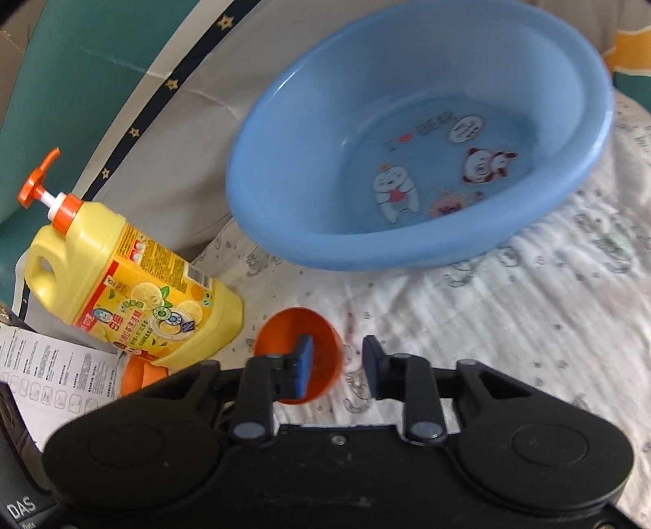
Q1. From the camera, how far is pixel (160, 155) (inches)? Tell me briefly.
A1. I'd estimate 12.1 inches.

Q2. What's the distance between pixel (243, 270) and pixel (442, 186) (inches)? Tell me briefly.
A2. The distance is about 8.4 inches.

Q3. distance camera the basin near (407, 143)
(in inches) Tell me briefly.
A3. Estimated at 10.3 inches.

